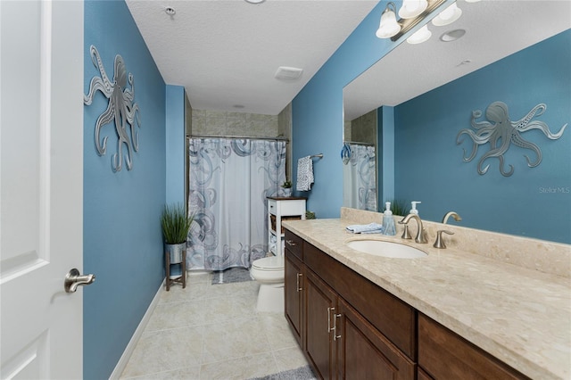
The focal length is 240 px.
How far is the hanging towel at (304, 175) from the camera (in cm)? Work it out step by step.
Endpoints: (306, 156), (304, 191)
Real span ≈ 40.2 cm
Span in pixels = sqrt((306 - 304)^2 + (191 - 156)^2) = 35 px
Depth = focal length * real span / span in pixels = 240 * 40.2 / 35 = 275.7 cm
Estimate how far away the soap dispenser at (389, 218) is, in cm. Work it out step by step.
Endpoints: (389, 201), (388, 235)
Real span ≈ 20.1 cm
Span in pixels = sqrt((389 - 388)^2 + (235 - 201)^2) = 34 px
Depth = focal length * real span / span in pixels = 240 * 20.1 / 34 = 141.9 cm
